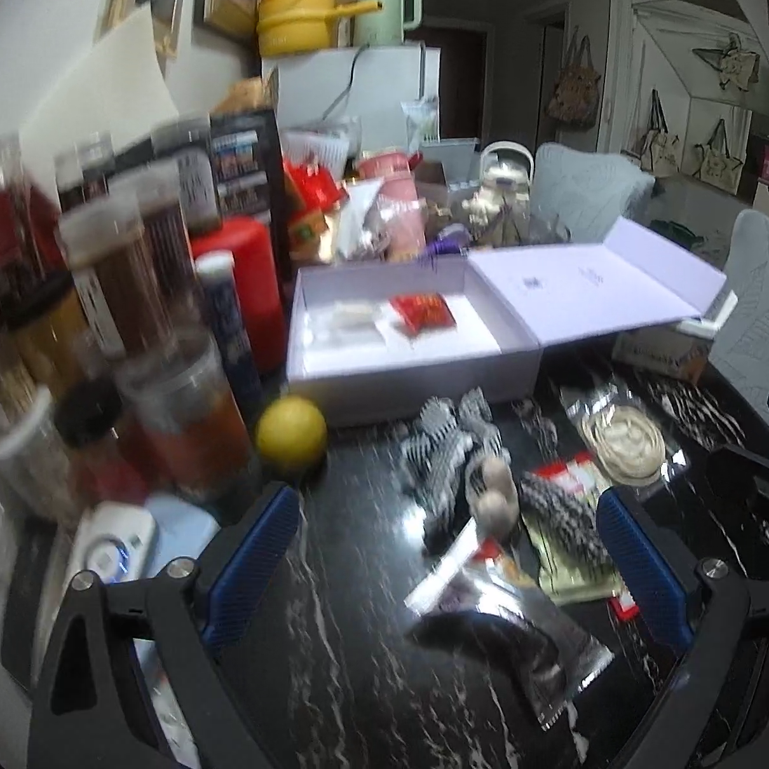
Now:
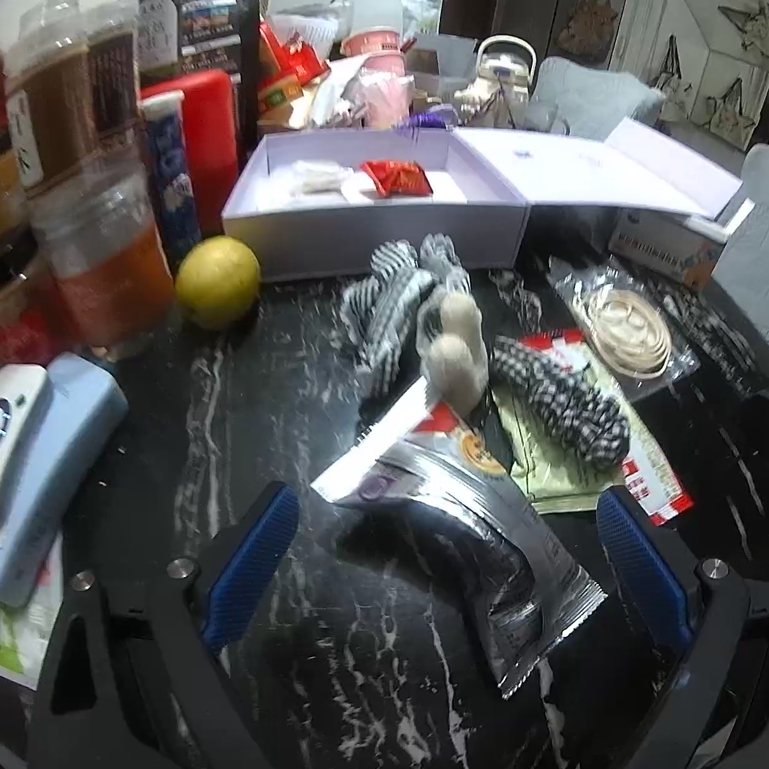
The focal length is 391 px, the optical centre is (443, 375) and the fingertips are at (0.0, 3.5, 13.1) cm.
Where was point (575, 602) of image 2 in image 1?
[590, 662]
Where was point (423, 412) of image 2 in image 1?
[476, 546]
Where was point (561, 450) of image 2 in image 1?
[575, 558]
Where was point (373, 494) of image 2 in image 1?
[449, 607]
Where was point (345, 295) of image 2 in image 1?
[402, 447]
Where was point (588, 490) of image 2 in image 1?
[596, 583]
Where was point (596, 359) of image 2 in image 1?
[602, 475]
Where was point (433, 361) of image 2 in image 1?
[481, 512]
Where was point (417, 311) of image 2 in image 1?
[465, 470]
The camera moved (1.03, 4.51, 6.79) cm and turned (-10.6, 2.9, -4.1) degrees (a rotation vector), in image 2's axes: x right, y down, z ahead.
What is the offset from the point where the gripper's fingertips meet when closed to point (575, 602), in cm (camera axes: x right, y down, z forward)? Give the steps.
In image 1: (590, 662)
Lens distortion: too large to triangulate
Estimated depth ≈ 13.7 cm
Right of the camera ≈ 5.5 cm
Down from the camera ≈ 9.5 cm
Offset = (right, down, depth) − fingertips = (5.5, 9.5, 13.7) − (0.0, 3.5, 13.1) = (5.5, 6.0, 0.6) cm
Is that point where the fingertips would close? no
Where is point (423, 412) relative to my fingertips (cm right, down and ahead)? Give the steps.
In image 1: (476, 546)
Lens distortion: too large to triangulate
Estimated depth ≈ 16.1 cm
Right of the camera = (x − centre x) × depth / focal length = (423 − 443) × 16.1 / 391 = -0.8 cm
Down from the camera = (y − centre y) × depth / focal length = (412 − 375) × 16.1 / 391 = 1.5 cm
Offset = (right, down, depth) − fingertips = (-0.8, 1.5, 16.1) − (0.0, 3.5, 13.1) = (-0.8, -2.0, 3.0) cm
Is that point where the fingertips would close? no
